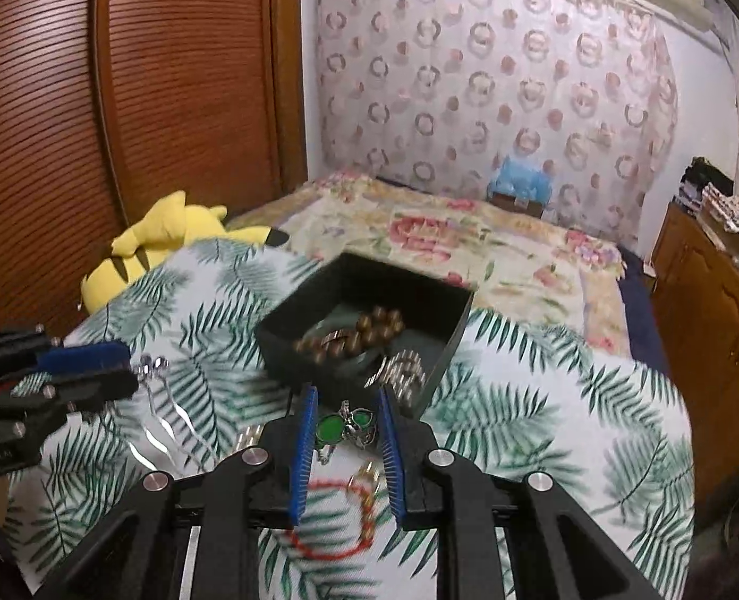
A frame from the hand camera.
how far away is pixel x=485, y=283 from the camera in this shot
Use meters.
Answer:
0.876 meters
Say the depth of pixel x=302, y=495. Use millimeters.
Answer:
70 millimeters
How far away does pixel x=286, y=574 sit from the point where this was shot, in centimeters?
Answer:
13.8 centimeters
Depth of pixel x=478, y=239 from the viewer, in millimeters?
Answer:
1082 millimeters
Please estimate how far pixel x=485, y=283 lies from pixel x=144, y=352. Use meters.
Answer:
0.824 meters
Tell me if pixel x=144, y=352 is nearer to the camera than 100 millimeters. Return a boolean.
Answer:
false
